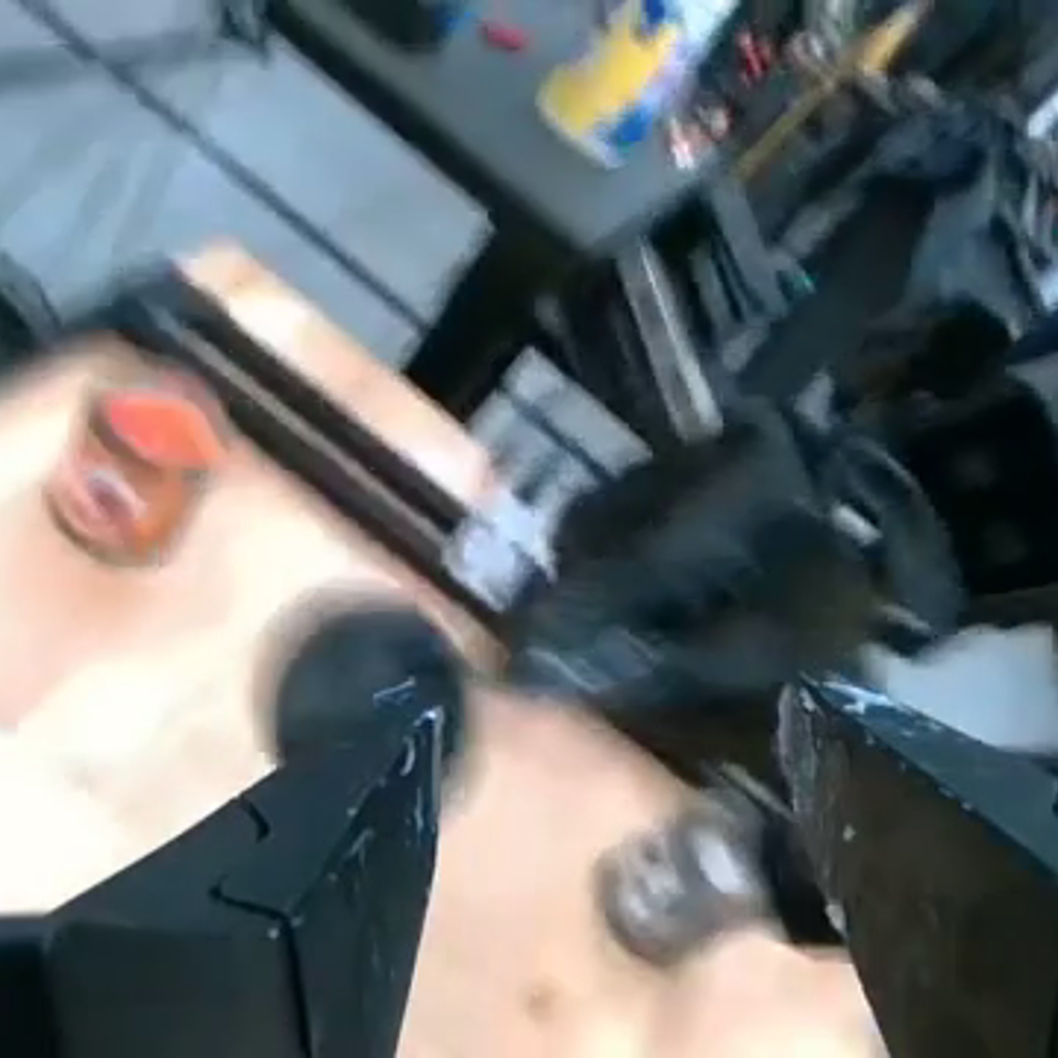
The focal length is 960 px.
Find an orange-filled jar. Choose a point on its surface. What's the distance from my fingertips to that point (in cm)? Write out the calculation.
Where the fingertips would meet: at (607, 705), depth: about 11.0 cm
Orange-filled jar: at (142, 456), depth: about 48.9 cm
Forward = object depth - fingertip depth = 48.9 - 11.0 = 37.9 cm
Right of the fingertips: about -20.4 cm
Down from the fingertips: about -6.1 cm
Total distance = sqrt(forward^2 + right^2 + down^2) = sqrt(37.9^2 + (-20.4)^2 + (-6.1)^2) = 43.5 cm
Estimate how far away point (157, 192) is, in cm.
218.8
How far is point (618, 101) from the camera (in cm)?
94.2
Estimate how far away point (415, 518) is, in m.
0.680
